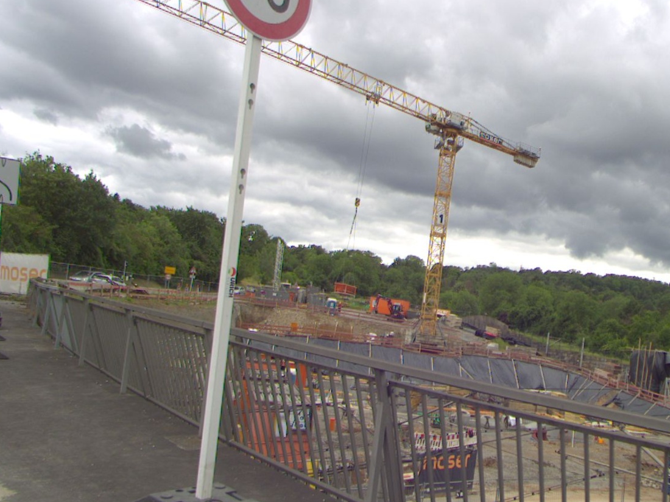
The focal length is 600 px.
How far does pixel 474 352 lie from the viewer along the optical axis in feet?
241

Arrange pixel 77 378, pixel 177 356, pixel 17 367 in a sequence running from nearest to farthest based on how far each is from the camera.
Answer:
pixel 177 356 → pixel 77 378 → pixel 17 367

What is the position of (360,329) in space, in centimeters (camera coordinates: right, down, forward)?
(325, 935, 7433)

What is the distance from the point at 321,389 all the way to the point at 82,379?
4457 centimetres

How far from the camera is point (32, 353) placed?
976 cm

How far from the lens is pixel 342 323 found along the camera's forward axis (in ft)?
246

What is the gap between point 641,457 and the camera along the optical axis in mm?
36168

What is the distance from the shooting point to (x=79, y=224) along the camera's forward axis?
65494 millimetres

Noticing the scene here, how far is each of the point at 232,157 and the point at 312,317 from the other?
237 feet

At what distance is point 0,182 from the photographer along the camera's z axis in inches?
536

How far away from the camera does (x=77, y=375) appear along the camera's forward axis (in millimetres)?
8008

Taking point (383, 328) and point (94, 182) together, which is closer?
point (94, 182)

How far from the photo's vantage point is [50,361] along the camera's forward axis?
9028mm

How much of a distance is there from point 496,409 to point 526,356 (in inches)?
892

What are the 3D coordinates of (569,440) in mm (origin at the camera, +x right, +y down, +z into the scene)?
(17016, 13230, 40804)

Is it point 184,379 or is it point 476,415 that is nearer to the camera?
point 184,379

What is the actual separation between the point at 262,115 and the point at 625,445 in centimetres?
4672

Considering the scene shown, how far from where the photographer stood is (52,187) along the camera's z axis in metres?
65.7

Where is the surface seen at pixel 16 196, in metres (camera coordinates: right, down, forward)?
(-6.40, -1.00, 13.71)

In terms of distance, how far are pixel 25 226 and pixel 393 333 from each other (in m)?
40.8

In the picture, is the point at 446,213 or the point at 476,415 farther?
the point at 446,213

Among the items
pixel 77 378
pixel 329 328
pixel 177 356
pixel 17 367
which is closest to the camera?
pixel 177 356

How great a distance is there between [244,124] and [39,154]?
71.7 meters
